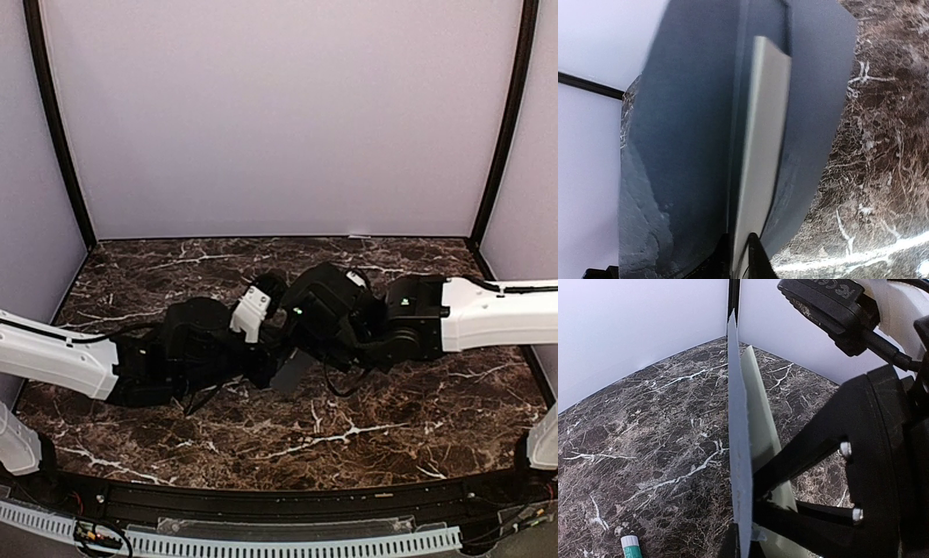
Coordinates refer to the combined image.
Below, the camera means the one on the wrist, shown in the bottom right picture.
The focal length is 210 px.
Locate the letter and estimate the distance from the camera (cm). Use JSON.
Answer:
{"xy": [760, 426], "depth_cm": 10.9}

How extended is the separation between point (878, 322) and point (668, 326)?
24.34 inches

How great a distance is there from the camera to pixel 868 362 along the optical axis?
0.519 m

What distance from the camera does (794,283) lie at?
0.088 metres

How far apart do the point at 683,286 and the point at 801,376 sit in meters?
0.454

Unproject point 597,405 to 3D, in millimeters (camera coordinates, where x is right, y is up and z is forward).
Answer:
(-352, 32, 415)

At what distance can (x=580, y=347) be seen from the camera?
386 millimetres

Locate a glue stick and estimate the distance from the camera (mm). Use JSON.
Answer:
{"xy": [630, 550], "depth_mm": 193}

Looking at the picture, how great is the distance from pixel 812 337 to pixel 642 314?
0.519 metres

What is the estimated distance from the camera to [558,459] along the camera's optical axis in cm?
29.1

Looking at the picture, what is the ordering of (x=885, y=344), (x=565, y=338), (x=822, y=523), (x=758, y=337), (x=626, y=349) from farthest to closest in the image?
1. (x=758, y=337)
2. (x=626, y=349)
3. (x=565, y=338)
4. (x=885, y=344)
5. (x=822, y=523)

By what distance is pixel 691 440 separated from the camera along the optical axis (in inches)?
14.37

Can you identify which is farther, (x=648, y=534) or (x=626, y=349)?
(x=626, y=349)

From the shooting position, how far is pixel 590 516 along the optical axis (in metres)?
0.231

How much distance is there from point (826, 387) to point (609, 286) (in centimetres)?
63.3

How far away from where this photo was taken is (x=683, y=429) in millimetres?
384

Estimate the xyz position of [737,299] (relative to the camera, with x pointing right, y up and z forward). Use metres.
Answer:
(-0.019, 0.459, 0.712)

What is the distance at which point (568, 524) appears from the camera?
210mm

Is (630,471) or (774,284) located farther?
(774,284)
